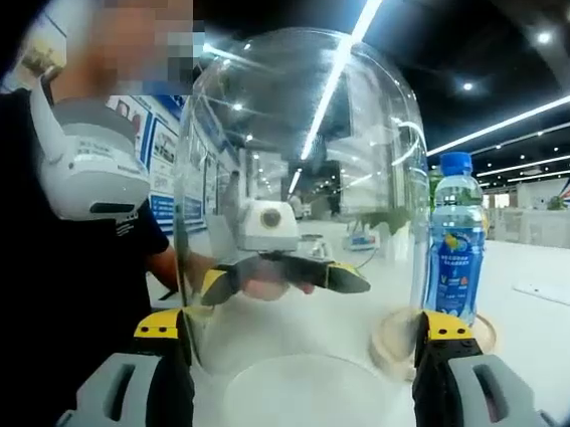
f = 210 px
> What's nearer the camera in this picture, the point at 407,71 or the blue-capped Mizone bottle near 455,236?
blue-capped Mizone bottle near 455,236
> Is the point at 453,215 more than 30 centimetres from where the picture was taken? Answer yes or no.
no
